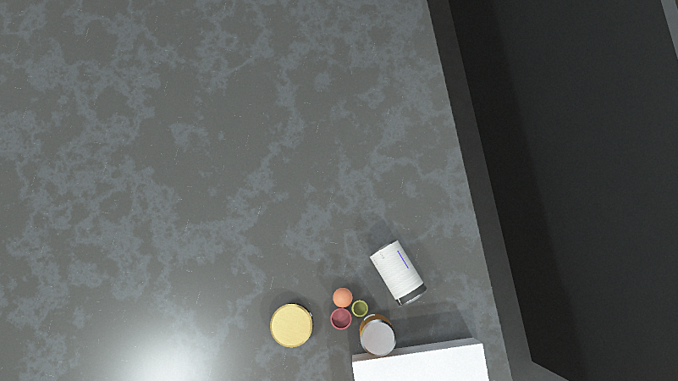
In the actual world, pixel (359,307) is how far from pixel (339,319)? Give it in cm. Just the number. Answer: 4.7
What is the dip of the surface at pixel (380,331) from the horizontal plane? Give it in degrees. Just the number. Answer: 0
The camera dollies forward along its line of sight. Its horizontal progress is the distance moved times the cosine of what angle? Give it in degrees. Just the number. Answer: 81
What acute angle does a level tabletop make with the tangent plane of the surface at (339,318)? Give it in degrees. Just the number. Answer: 0
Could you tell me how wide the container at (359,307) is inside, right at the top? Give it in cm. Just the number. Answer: 2.7
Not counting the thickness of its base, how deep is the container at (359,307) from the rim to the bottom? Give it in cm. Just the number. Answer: 1.7
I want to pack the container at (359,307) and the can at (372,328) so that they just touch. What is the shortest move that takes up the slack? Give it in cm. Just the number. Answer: 0.6
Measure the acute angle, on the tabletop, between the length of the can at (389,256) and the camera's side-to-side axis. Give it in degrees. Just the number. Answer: 59
